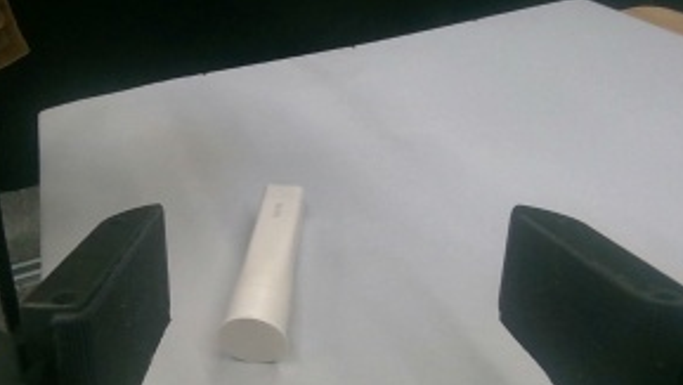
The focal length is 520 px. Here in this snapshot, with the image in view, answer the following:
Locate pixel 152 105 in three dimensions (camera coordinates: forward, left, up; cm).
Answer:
(35.3, 13.5, 6.2)

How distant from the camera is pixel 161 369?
0.19 metres

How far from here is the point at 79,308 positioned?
0.06 m

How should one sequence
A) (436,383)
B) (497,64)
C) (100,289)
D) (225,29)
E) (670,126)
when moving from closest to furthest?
(100,289) → (436,383) → (670,126) → (497,64) → (225,29)

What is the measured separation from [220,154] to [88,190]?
3.13 inches

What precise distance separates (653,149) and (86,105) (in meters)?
0.37

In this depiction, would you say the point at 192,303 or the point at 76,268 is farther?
the point at 192,303

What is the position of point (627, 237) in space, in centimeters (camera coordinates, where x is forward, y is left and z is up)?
(26.3, -13.6, -2.2)

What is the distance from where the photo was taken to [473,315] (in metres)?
0.22

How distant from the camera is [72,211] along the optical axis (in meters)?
0.26

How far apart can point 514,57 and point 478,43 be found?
0.04 metres

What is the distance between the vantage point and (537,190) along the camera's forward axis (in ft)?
0.96

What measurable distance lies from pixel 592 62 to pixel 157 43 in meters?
0.71

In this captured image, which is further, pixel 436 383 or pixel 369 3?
pixel 369 3

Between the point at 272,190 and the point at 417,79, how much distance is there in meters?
0.19

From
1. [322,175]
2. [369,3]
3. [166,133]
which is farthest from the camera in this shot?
[369,3]

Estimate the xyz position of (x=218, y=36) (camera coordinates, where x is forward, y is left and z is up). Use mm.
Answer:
(921, 225, 284)

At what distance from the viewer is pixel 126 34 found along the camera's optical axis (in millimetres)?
847

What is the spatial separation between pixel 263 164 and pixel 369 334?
0.13 meters

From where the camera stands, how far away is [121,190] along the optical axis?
0.916 ft

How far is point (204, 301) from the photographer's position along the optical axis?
220 mm

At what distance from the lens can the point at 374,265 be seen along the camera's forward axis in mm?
242
